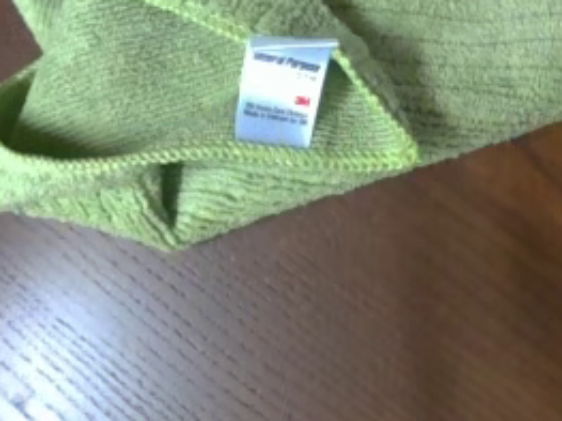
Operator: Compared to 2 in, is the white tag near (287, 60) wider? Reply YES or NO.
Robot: NO
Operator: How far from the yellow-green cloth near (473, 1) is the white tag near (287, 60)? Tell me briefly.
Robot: It comes to 2.6 in.
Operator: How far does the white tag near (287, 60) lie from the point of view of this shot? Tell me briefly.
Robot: Somewhere near 7.2 in.
